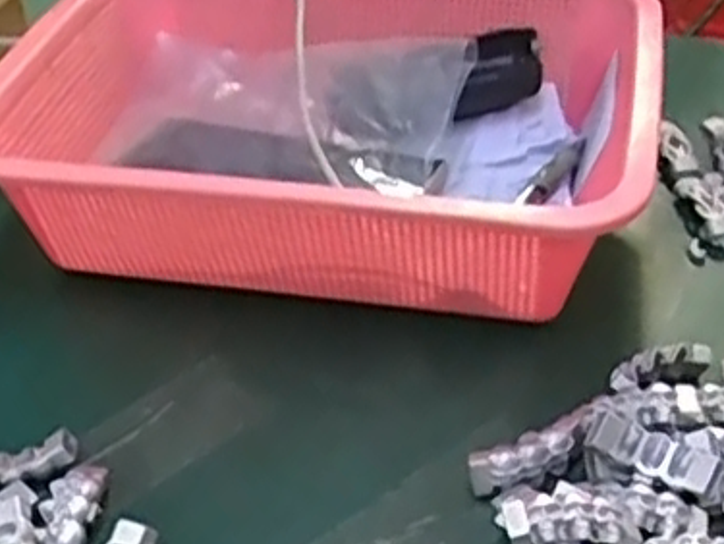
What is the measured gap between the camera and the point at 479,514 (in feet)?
1.317

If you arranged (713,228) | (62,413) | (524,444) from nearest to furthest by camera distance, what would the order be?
1. (524,444)
2. (62,413)
3. (713,228)

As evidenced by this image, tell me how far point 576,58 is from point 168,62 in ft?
0.727

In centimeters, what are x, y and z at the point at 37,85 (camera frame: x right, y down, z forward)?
(-15.6, -8.9, 52.7)

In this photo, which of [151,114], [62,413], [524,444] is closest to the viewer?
[524,444]

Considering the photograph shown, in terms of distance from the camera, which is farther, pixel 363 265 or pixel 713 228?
pixel 713 228

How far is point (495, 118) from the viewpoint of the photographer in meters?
0.549

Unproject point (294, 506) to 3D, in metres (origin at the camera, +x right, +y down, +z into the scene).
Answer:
(-0.026, 0.091, 0.420)

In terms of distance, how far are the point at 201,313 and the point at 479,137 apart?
6.42 inches

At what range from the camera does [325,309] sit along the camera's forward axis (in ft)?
1.600

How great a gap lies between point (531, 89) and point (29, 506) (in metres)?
0.309

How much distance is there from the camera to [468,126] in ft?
1.802

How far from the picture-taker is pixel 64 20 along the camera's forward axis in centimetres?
56.1

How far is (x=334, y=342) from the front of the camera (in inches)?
18.55

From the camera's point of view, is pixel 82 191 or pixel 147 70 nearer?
pixel 82 191

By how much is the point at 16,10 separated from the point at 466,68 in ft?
0.981

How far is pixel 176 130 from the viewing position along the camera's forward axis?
0.526 metres

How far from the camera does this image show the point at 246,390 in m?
0.453

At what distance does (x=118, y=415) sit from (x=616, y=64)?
283 millimetres

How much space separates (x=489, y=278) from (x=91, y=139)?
20.8 cm

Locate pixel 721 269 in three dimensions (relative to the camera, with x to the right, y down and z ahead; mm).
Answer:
(165, -1, 501)

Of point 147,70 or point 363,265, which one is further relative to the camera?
point 147,70

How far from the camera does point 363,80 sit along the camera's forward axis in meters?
0.534
